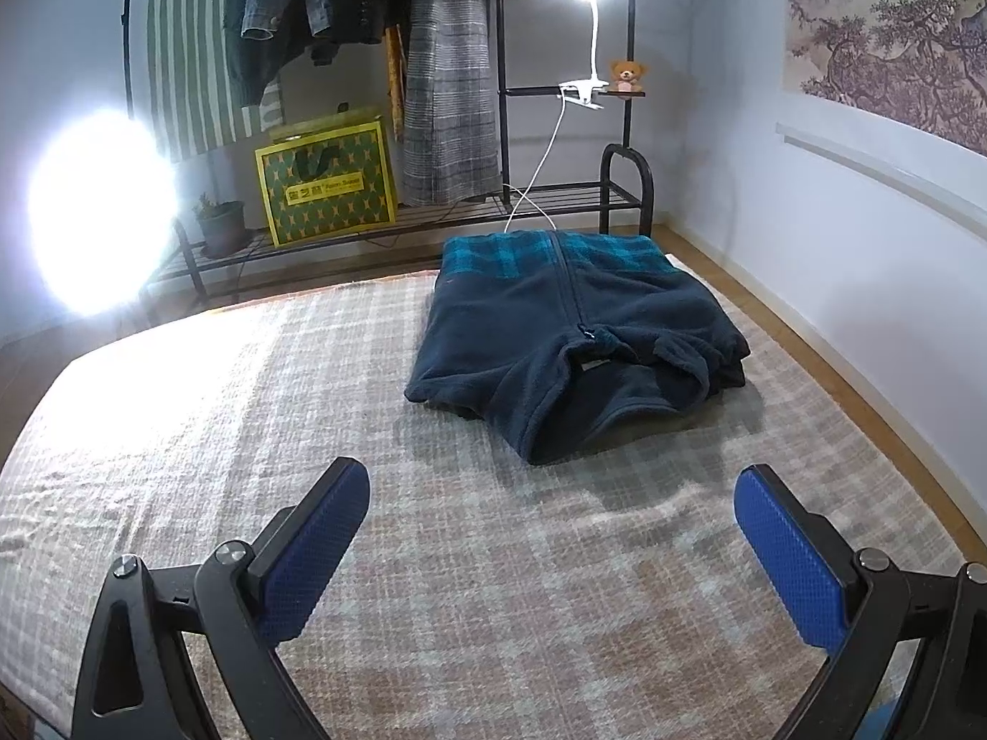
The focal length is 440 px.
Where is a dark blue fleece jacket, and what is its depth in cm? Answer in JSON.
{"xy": [574, 336], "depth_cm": 38.5}
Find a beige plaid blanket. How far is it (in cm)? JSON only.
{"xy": [474, 552], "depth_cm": 26.7}
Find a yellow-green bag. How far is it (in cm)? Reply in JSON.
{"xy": [326, 189], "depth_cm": 92.0}
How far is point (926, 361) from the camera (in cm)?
64.7
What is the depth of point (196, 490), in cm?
28.2
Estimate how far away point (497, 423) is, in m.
0.342
